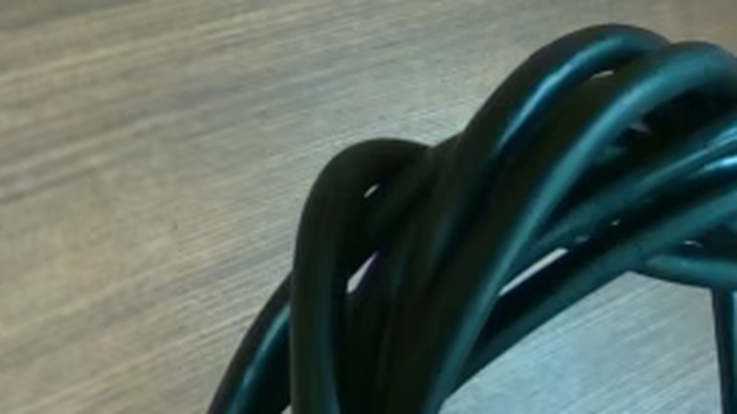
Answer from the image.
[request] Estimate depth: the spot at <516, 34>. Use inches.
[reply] 15.4in
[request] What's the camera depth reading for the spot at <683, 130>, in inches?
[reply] 4.4in
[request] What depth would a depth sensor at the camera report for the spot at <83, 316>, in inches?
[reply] 11.0in
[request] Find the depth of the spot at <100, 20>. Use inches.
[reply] 11.8in
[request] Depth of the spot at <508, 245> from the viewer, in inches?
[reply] 3.8in
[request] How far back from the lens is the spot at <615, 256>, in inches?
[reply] 4.1in
